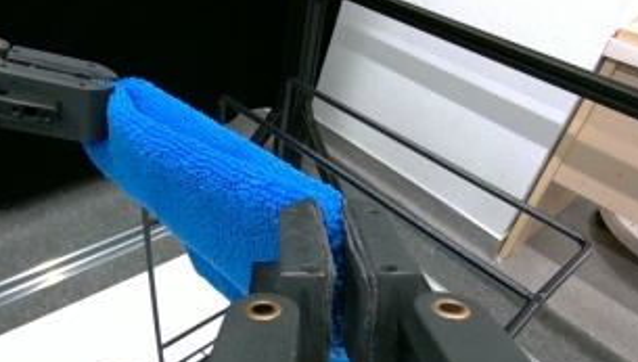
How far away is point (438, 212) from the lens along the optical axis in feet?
5.23

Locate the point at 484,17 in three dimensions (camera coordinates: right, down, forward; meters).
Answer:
(0.441, -0.436, 1.278)

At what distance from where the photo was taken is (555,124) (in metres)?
1.24

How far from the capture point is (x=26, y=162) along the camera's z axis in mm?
1208

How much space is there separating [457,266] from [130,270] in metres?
0.98

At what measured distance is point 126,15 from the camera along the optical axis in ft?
3.84

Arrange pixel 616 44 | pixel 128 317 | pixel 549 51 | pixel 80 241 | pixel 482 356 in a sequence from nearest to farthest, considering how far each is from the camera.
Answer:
pixel 482 356, pixel 128 317, pixel 616 44, pixel 549 51, pixel 80 241

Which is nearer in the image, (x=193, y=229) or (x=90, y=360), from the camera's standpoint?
(x=193, y=229)

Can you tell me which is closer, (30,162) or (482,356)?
(482,356)

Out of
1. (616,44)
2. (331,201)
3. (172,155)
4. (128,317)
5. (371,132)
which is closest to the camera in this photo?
(331,201)

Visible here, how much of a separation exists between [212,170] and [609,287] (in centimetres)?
164.2

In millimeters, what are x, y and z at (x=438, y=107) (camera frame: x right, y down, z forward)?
(370, -227, 1469)

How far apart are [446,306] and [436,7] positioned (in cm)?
143.0

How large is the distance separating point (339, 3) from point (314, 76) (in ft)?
0.79

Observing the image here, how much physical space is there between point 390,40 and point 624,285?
3.520 feet

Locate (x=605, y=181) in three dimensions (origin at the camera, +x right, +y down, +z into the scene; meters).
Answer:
(0.739, 0.002, 1.227)

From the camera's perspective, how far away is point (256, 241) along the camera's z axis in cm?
13.2

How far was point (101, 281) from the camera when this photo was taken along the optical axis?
121.2 cm

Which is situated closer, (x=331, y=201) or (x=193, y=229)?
(x=331, y=201)

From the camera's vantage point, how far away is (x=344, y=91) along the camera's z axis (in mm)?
1731

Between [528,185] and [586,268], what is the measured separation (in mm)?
416

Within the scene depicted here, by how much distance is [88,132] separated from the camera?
175 millimetres

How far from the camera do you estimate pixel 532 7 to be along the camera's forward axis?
118.6 cm
